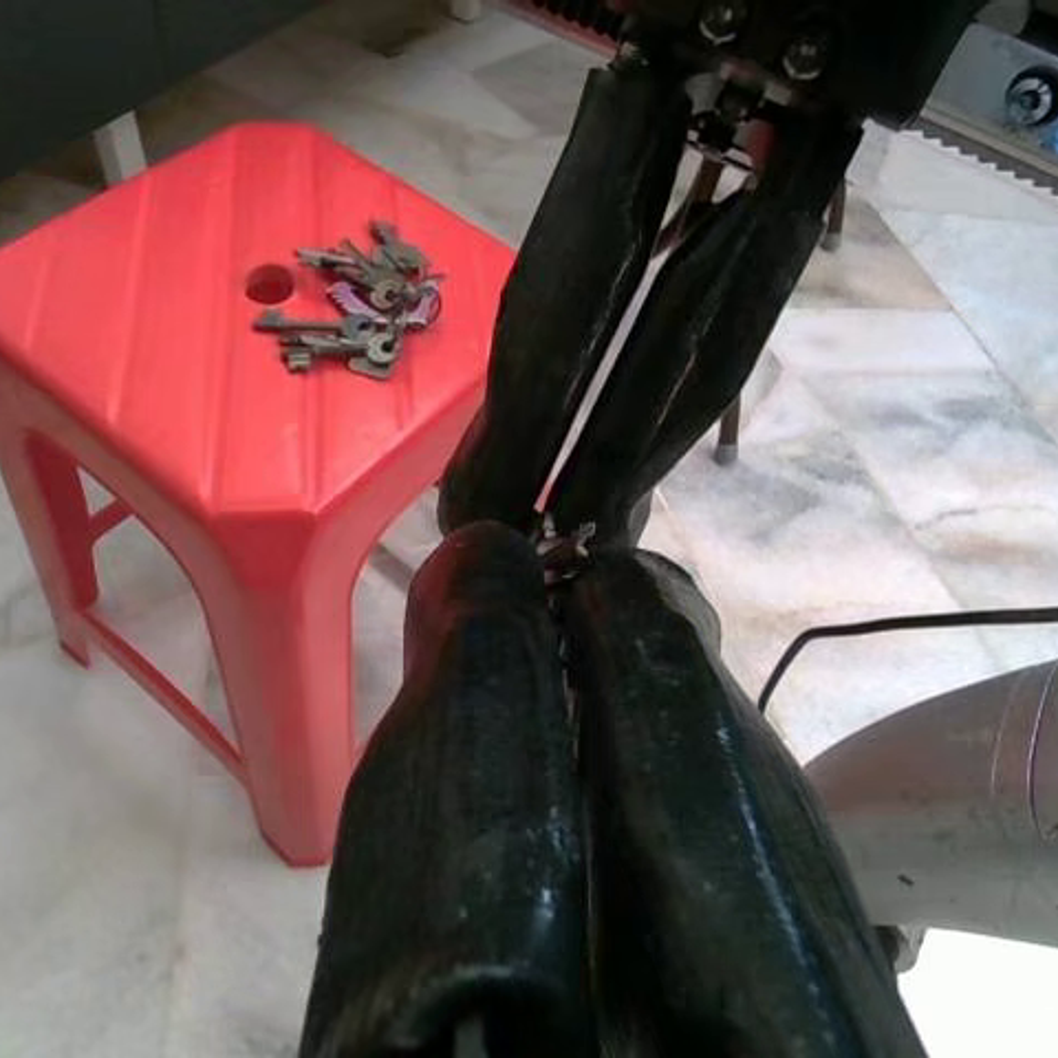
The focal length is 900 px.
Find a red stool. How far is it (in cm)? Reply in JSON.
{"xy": [208, 400], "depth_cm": 45.8}
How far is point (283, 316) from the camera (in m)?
0.486
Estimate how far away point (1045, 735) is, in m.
0.288
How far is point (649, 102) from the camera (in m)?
0.103
